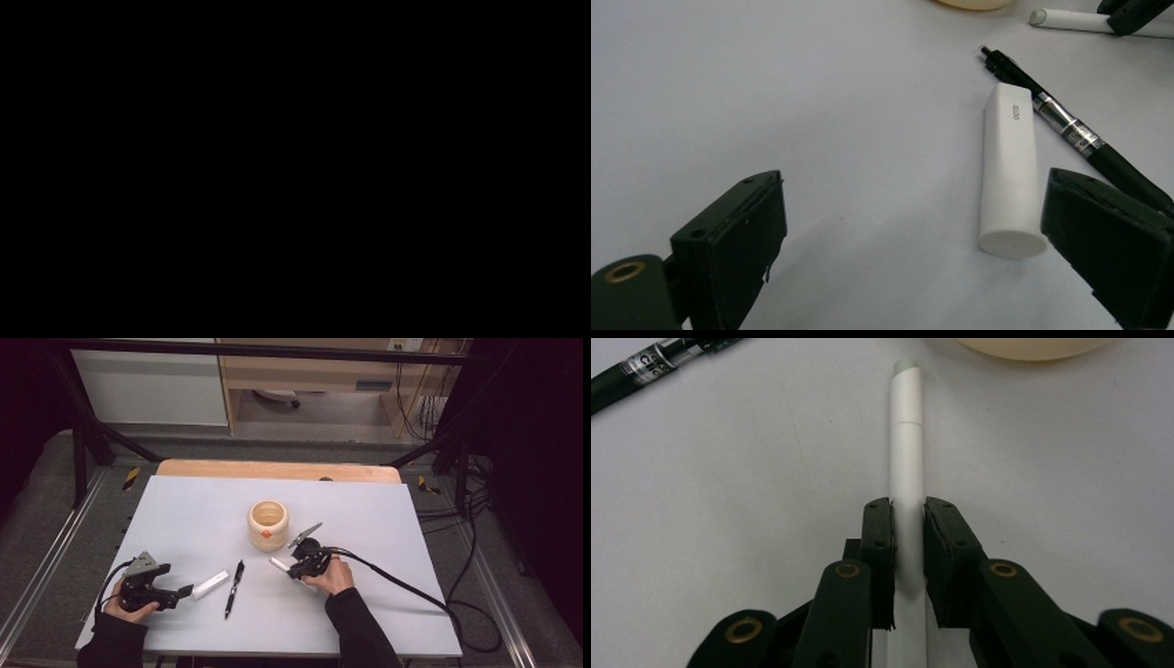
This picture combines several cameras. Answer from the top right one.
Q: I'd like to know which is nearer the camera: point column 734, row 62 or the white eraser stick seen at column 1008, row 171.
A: white eraser stick seen at column 1008, row 171
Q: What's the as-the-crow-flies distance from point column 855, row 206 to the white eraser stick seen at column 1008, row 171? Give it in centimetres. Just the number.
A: 6.7
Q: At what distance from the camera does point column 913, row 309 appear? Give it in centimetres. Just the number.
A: 11.1
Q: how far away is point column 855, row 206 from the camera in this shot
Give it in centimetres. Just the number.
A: 13.1
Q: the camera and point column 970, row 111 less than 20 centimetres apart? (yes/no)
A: Yes
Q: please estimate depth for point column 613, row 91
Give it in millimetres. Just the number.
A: 152
